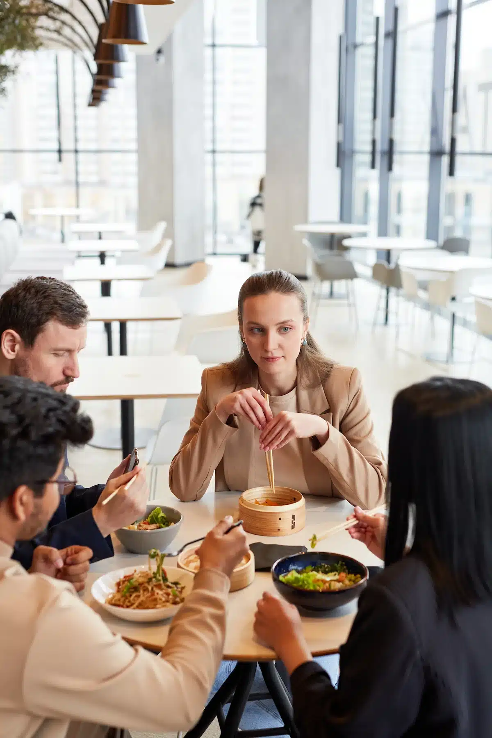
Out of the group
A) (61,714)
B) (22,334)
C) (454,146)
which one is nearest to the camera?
(61,714)

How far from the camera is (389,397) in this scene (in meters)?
6.00

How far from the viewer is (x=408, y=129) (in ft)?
32.8

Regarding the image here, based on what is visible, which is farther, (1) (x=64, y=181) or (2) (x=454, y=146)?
(1) (x=64, y=181)

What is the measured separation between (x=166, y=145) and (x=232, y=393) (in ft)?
36.5

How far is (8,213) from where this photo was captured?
10336mm

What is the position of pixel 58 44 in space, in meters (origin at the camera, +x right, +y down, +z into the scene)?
(-2.96, -5.12, 12.73)

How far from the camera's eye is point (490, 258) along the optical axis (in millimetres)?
7559

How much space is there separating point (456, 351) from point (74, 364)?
19.7 ft

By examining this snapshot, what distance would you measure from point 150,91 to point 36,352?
11316 mm

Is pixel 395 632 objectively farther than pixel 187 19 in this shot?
No

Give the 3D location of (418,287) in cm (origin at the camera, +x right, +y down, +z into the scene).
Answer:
(169, -80, 790)

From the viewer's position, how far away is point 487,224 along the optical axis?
27.3 feet

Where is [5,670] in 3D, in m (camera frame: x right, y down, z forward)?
(-0.32, 0.41, 1.09)

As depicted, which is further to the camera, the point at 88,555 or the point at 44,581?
the point at 88,555

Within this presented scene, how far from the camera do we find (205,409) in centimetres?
232

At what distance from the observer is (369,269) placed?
12.1 meters

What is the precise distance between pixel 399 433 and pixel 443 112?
333 inches

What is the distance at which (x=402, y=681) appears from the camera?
114 cm

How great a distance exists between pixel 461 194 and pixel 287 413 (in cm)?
746

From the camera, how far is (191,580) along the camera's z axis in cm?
157

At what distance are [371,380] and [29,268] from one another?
11.6ft

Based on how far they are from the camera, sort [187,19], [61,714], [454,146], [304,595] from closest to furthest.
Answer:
[61,714] → [304,595] → [454,146] → [187,19]
